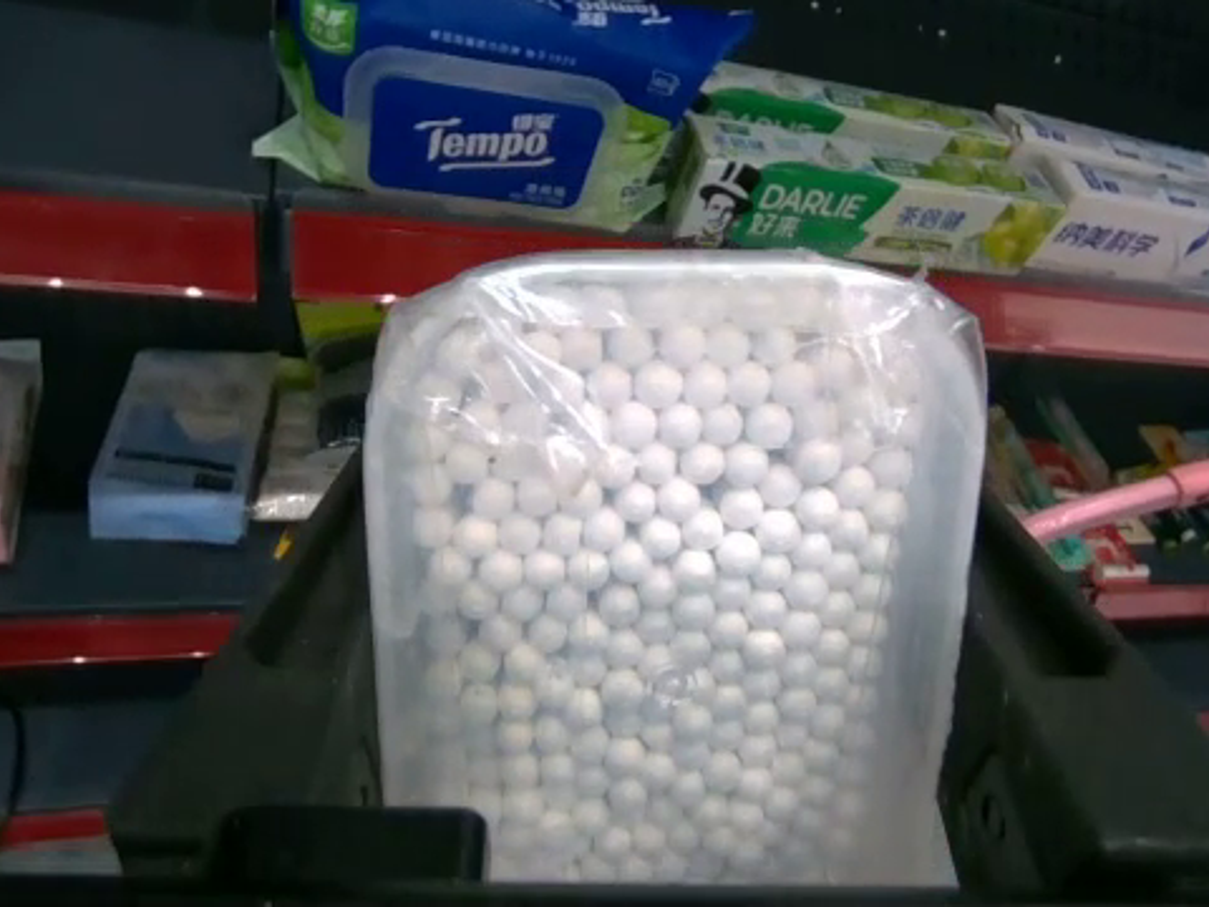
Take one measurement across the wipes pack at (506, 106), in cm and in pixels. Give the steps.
Real size ≈ 16.6 cm
Edges: (291, 93), (678, 118)
Size in the image = sqrt((678 - 291)^2 + (118 - 93)^2) = 388 px
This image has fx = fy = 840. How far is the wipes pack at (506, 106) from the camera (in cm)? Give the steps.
Depth = focal length * real size / size in the image = 840 * 16.6 / 388 = 35.9 cm
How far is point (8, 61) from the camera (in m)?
0.39
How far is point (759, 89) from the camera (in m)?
0.44
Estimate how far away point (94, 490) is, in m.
0.68
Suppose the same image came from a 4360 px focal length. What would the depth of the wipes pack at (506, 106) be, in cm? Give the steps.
Depth = focal length * real size / size in the image = 4360 * 16.6 / 388 = 186.5 cm
